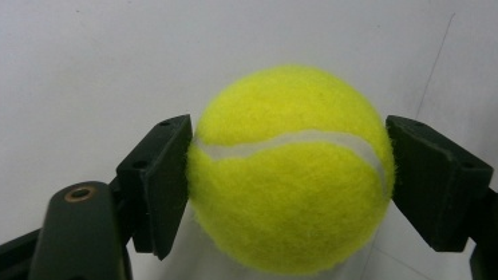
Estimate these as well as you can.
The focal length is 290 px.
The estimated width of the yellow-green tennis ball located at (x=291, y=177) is six centimetres.
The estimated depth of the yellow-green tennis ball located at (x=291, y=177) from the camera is eight centimetres.
